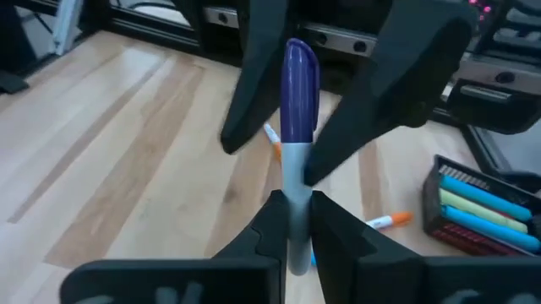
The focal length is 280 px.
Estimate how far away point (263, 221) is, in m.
0.08
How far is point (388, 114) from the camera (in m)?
0.10
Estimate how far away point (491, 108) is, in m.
0.12
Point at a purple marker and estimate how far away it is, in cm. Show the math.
Location: (299, 105)
Opposite edges: (294, 273), (301, 41)
Size in the image = √((301 - 294)² + (273 - 41)²) = 232 px
Real size ≈ 8.5 cm
Depth = focal length × real size / size in the image = 280 × 8.5 / 232 = 10.3 cm
